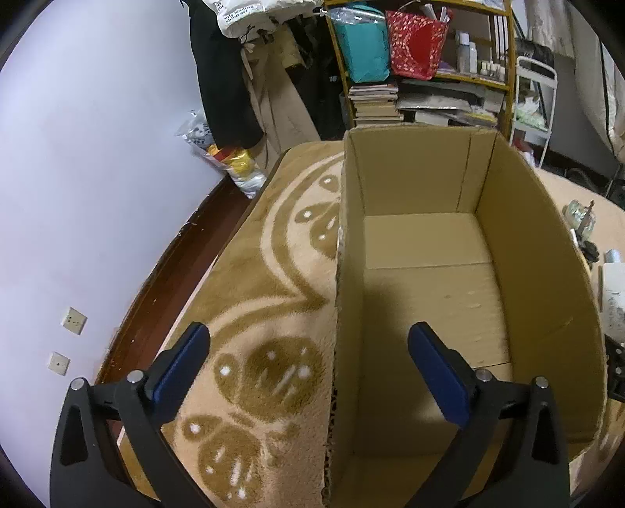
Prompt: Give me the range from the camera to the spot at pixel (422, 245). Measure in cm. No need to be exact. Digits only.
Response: 22

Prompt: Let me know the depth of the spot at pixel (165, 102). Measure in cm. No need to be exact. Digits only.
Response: 68

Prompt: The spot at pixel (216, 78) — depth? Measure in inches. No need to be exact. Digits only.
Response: 25

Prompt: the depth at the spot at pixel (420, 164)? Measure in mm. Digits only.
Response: 190

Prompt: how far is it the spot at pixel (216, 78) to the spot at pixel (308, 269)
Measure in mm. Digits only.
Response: 792

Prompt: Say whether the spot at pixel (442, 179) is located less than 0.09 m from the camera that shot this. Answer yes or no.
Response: no

